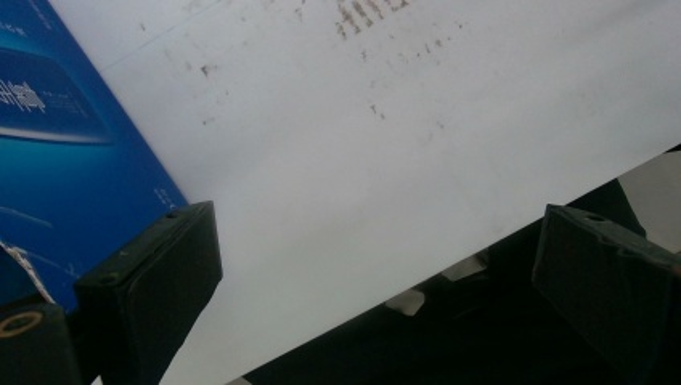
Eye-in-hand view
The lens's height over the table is 305 mm.
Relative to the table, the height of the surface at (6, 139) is 130 mm.
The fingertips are 195 mm off the table.
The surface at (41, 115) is 97 mm above the table.
